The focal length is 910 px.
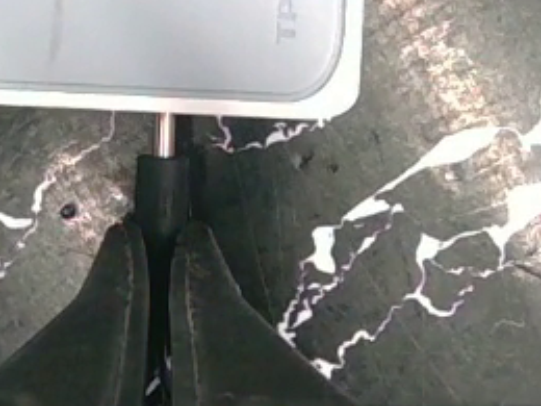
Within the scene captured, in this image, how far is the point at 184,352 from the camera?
0.094m

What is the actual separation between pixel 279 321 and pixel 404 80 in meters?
0.045

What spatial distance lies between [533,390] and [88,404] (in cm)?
9.9

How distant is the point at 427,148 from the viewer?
15.2 centimetres

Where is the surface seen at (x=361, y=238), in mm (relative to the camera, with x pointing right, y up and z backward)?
(14, -6, -153)

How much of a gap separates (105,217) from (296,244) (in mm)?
33

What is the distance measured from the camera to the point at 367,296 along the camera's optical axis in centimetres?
15.4

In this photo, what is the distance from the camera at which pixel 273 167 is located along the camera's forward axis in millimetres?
152

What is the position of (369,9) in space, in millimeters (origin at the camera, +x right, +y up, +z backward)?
(16, 32, -149)

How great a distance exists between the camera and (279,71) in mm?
127

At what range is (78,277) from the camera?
0.506 feet

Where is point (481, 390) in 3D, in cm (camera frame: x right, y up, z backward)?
(3.4, -3.1, -15.6)

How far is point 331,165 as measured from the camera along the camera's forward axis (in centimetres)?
15.2

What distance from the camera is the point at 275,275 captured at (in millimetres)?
154

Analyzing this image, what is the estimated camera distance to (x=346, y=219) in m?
0.153
